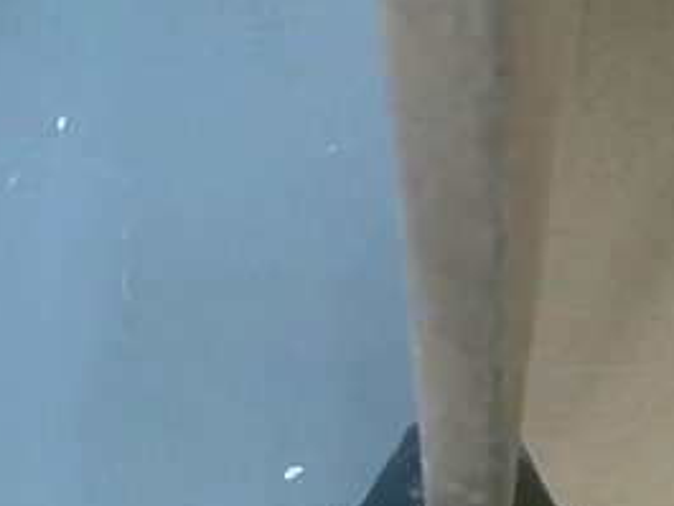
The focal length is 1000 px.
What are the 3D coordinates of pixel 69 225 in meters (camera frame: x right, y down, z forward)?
(-0.062, -0.006, 0.243)

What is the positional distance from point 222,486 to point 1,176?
96mm

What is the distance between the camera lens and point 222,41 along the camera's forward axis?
259 mm

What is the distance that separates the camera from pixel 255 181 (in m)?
0.241

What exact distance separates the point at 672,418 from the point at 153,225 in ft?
0.438

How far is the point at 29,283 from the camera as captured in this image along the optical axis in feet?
0.780

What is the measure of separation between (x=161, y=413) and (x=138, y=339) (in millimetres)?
18

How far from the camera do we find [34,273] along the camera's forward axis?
0.783 feet

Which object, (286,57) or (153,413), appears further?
(286,57)

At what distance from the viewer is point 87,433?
22.1cm

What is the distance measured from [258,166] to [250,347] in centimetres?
4.6

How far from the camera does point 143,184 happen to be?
24.5 centimetres

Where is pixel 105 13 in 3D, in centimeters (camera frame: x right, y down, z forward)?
(-5.8, -6.1, 26.7)

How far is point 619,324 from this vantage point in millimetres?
142

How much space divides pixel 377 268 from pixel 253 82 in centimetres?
6.0

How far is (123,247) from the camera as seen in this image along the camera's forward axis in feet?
0.782

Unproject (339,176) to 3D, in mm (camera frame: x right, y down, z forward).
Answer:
(1, -18, 239)

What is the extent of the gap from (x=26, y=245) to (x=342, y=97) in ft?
0.269

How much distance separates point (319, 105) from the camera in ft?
0.813
